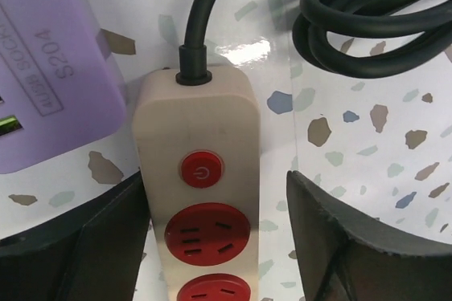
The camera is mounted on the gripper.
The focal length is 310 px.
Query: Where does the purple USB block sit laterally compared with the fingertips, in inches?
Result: left by 1.8 inches
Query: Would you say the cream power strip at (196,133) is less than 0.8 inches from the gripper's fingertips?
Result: nope
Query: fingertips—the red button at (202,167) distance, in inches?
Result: ~1.5 inches
